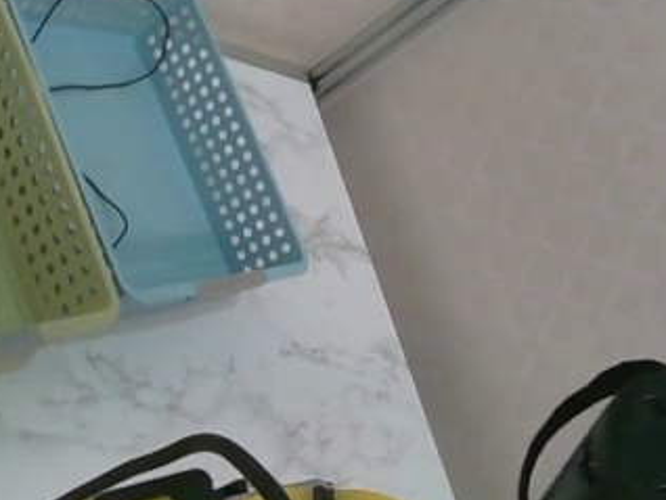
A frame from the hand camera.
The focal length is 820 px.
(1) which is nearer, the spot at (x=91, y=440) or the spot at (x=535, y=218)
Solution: The spot at (x=91, y=440) is closer to the camera.
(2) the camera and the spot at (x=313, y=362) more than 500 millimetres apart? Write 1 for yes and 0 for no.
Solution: 1
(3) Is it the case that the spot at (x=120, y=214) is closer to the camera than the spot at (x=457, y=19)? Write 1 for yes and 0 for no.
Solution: 1
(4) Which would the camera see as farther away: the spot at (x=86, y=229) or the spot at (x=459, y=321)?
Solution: The spot at (x=459, y=321) is further.
